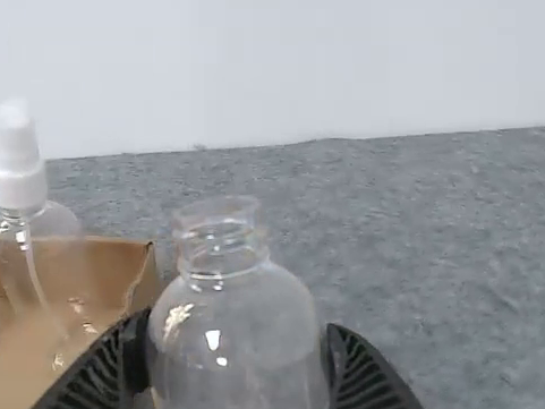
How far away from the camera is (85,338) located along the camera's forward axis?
29.6cm

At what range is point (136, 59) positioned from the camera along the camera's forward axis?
0.44m

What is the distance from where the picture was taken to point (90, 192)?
0.43 m

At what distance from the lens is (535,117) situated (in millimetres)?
519

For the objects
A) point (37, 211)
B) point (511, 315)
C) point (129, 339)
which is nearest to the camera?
point (129, 339)

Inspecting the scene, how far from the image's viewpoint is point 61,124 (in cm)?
46.6

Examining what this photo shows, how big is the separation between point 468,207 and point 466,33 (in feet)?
0.55

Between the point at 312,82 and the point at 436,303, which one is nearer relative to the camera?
the point at 436,303

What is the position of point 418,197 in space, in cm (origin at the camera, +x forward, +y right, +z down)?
(40.8, 11.5, -0.5)

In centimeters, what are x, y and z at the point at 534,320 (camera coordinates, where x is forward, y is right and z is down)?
(29.8, 15.1, 6.7)

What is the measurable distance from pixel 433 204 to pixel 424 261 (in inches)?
2.81

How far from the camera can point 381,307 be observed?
308 millimetres

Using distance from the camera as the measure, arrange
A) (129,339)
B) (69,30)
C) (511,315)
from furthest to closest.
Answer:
(69,30)
(511,315)
(129,339)

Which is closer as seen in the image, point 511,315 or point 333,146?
point 511,315

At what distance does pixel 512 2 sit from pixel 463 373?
332 millimetres

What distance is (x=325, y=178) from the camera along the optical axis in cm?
43.6

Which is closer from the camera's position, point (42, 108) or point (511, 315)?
point (511, 315)

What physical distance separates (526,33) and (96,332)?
0.43 meters

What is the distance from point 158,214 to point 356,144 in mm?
201

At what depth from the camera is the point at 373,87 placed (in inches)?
19.08

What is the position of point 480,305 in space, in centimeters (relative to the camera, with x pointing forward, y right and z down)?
(30.9, 12.5, 6.1)

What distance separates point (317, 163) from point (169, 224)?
0.484ft

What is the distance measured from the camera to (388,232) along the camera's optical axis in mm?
370
